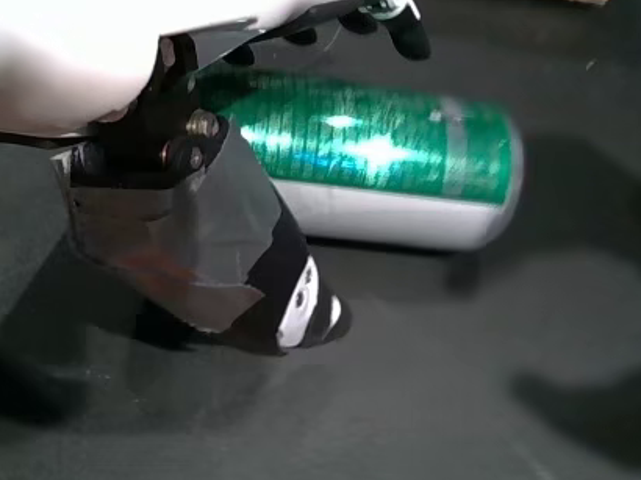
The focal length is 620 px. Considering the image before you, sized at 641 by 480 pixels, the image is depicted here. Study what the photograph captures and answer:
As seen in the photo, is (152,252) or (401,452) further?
(401,452)

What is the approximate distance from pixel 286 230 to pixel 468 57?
0.563 feet

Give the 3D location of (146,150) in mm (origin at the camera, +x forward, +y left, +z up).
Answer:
(115, 33, 17)

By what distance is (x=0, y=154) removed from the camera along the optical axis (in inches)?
8.54

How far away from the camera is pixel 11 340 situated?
0.639 feet

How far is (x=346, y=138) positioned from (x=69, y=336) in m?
0.109

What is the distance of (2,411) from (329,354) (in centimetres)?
10.3

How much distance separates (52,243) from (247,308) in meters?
0.099

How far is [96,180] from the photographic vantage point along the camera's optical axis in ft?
0.392

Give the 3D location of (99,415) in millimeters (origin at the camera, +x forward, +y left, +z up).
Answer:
(192, 68, -54)

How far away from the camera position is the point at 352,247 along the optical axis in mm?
230

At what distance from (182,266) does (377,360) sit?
4.16 inches

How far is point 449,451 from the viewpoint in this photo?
0.210 m

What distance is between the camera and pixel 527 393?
0.732ft

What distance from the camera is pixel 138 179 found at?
118mm

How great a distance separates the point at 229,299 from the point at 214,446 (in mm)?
75

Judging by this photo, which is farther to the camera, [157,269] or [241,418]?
[241,418]

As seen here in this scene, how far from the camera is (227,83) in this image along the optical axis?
0.620 feet

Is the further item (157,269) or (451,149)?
(451,149)

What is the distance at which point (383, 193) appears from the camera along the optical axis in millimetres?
195

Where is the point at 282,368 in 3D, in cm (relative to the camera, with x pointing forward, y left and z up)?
(20.9, 1.3, -4.2)
